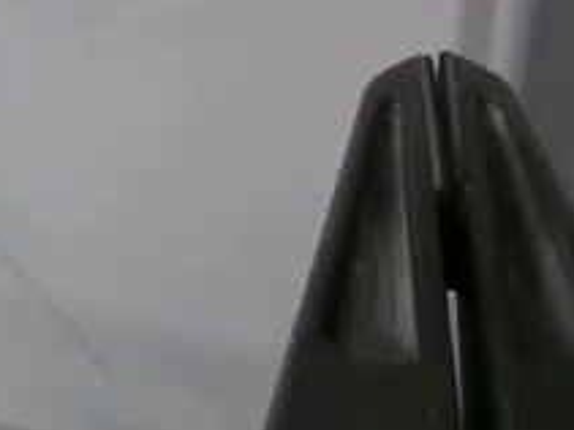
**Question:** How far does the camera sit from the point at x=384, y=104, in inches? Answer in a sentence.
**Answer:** From where the picture was taken, the point at x=384, y=104 is about 5 inches away.

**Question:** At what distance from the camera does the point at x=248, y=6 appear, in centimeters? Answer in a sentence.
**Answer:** From the lens, the point at x=248, y=6 is about 32 centimeters away.

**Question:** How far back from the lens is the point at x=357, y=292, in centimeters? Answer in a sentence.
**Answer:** Seen from the camera, the point at x=357, y=292 lies at a depth of 10 centimeters.

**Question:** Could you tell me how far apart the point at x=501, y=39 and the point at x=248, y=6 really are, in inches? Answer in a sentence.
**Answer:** Going straight from the point at x=501, y=39 to the point at x=248, y=6 covers 4 inches.

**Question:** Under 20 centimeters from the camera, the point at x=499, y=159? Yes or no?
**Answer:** Yes

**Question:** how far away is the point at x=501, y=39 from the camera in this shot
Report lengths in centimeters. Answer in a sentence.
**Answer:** Relative to the camera, the point at x=501, y=39 sits at a depth of 30 centimeters.

